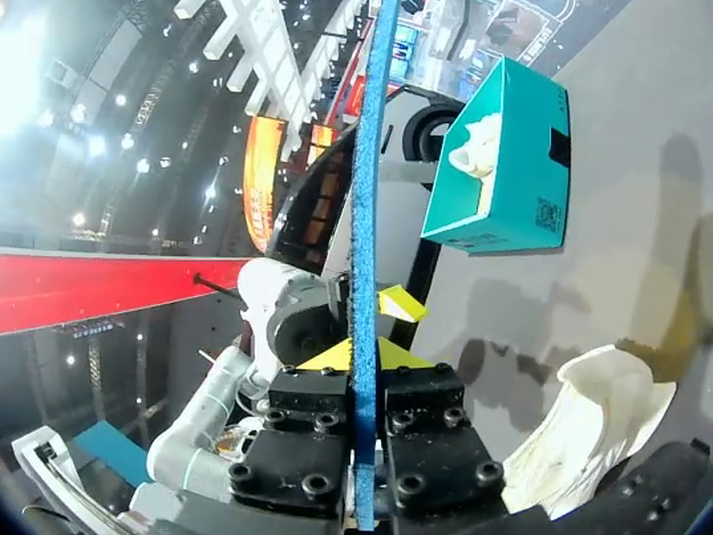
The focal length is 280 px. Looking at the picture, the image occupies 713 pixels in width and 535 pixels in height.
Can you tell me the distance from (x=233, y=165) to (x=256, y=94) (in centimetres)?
184.2

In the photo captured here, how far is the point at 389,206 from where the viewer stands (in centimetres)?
264.7

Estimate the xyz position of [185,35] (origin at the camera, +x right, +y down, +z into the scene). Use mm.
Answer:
(-3302, -4180, 3132)

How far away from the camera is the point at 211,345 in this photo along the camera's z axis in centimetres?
659.9

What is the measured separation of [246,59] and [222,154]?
2.330 meters

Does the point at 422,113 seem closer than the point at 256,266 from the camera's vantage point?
No

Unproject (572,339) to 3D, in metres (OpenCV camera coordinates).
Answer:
(0.267, 0.098, 0.267)

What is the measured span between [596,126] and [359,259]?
0.436 m

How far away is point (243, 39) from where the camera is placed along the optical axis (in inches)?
166.72

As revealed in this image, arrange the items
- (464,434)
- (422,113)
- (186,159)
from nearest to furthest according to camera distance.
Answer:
(464,434) → (422,113) → (186,159)

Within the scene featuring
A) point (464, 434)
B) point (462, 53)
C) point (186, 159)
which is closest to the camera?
point (464, 434)

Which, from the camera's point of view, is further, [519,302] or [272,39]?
[272,39]

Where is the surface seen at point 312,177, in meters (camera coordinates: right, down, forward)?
(-0.428, -0.863, 2.593)

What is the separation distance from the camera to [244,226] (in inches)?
271.85

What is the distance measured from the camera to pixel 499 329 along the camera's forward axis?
0.456 metres

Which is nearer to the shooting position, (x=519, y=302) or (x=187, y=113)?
(x=519, y=302)

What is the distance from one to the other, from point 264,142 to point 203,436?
21.765ft

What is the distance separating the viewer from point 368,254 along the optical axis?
0.270 ft

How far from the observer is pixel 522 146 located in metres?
0.323

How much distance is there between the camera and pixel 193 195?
17.573 ft

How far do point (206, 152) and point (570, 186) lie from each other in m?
6.520

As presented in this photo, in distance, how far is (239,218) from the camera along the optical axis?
6711 mm

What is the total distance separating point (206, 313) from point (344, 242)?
5668 mm
